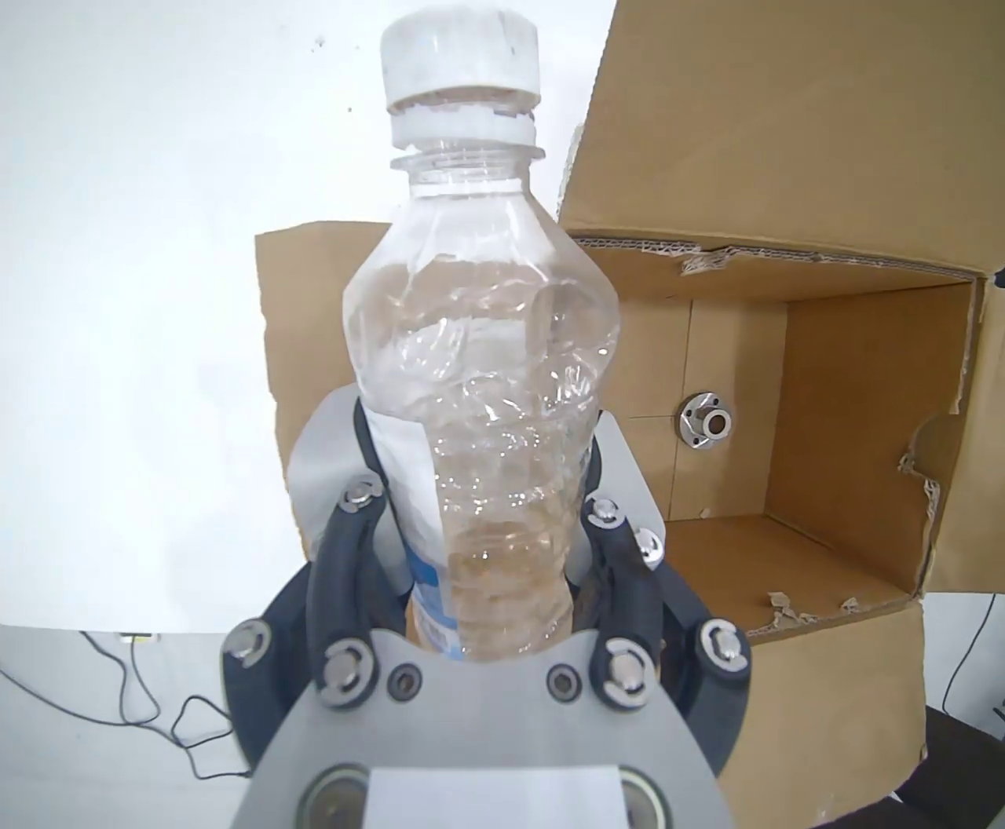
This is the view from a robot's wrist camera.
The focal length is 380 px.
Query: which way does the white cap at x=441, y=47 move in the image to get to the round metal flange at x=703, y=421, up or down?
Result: down
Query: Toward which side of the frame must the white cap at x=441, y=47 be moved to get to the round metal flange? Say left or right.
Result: right
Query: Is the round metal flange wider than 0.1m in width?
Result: no
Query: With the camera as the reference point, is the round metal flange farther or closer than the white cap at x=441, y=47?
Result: farther
